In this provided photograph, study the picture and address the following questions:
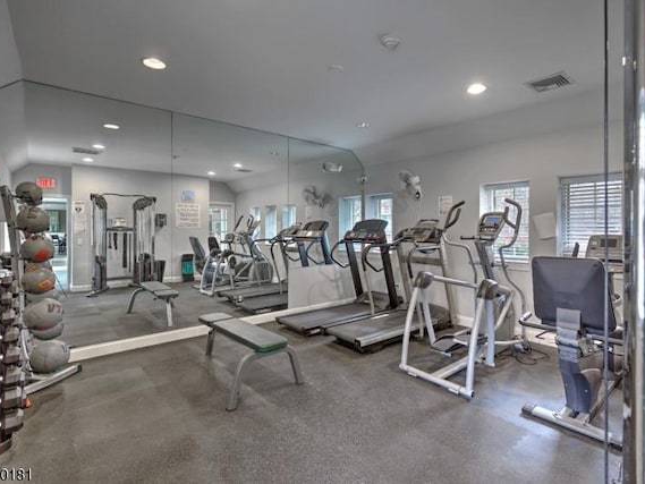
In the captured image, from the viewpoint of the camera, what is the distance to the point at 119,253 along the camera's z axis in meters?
5.50

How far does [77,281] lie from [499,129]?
20.3 ft

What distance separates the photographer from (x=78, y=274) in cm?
528

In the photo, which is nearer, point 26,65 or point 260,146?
point 26,65

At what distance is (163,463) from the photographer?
2.09 m

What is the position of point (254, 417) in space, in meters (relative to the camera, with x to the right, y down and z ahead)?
(-0.49, 1.27, 2.57)

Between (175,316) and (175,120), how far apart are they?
8.70ft

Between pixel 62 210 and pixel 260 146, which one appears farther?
pixel 260 146

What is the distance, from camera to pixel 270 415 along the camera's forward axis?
2602 mm

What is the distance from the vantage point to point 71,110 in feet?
13.5

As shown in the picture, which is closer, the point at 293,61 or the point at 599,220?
the point at 293,61

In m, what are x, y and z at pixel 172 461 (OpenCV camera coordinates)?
(-0.87, 1.28, 2.10)

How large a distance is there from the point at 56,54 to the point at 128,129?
5.51 feet

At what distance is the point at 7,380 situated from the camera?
7.39ft

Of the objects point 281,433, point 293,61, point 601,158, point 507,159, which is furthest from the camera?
point 507,159

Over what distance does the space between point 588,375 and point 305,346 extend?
2706mm

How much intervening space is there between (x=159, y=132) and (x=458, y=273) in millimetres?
4488

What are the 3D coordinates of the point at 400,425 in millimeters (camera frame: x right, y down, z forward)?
(542, 1268, 2432)

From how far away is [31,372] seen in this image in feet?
10.3

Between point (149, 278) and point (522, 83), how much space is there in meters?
5.34

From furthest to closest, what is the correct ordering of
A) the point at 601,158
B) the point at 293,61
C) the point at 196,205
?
the point at 196,205 → the point at 601,158 → the point at 293,61

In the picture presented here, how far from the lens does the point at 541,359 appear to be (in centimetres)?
362

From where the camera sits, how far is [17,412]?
2274 mm
